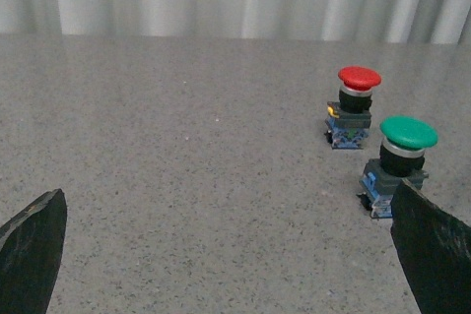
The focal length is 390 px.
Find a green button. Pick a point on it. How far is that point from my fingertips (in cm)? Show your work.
Where the fingertips would meet: pixel (220, 198), depth ≈ 10.2 cm
Green button: pixel (410, 134), depth ≈ 27.7 cm
Ahead = object depth − fingertip depth = 27.7 − 10.2 = 17.5 cm
Right of the fingertips ≈ 15.0 cm
Down from the fingertips ≈ -0.8 cm
Total distance = √(ahead² + right² + down²) = √(17.5² + 15.0² + (-0.8)²) = 23.1 cm
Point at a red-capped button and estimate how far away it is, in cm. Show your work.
Position in the image: (358, 78)
Edges: (338, 74), (379, 82)
Apparent size = √((379 − 338)² + (82 − 74)²) = 42 px
Actual size ≈ 3.6 cm
Depth = focal length × actual size / apparent size = 390 × 3.6 / 42 = 33.4 cm
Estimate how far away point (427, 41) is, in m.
0.696
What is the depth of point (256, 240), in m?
0.285
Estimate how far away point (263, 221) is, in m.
0.301
